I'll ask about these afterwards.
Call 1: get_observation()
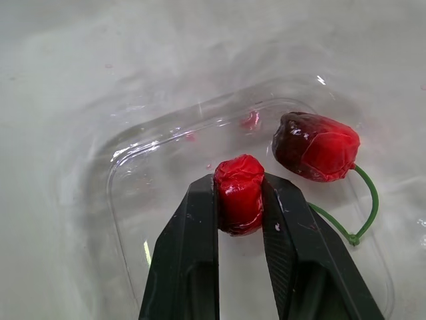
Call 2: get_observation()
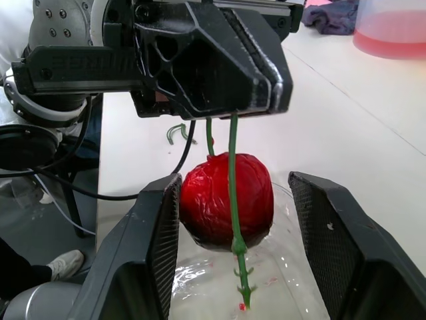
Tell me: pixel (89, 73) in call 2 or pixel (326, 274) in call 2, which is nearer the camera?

pixel (326, 274) in call 2

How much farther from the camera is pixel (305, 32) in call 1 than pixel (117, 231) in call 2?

6.6 cm

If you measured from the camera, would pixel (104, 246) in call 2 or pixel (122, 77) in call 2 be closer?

pixel (104, 246) in call 2

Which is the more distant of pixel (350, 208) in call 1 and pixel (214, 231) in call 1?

pixel (350, 208) in call 1

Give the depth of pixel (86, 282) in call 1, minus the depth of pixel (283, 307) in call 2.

-10.1 cm

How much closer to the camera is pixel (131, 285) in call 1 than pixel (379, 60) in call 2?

35.0 cm

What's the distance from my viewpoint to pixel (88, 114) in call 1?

approximately 13.5 cm

